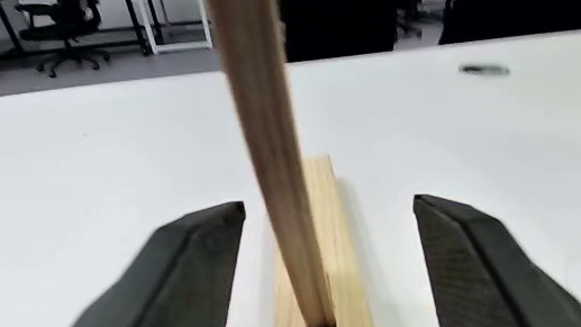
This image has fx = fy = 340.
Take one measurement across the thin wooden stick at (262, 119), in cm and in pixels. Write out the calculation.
Physical span ≈ 1.0 cm
Edges: (240, 124), (292, 114)
Apparent span = √((292 - 240)² + (124 - 114)²) = 53 px
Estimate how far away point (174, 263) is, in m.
0.063
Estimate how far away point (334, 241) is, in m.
0.169
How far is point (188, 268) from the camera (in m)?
0.066
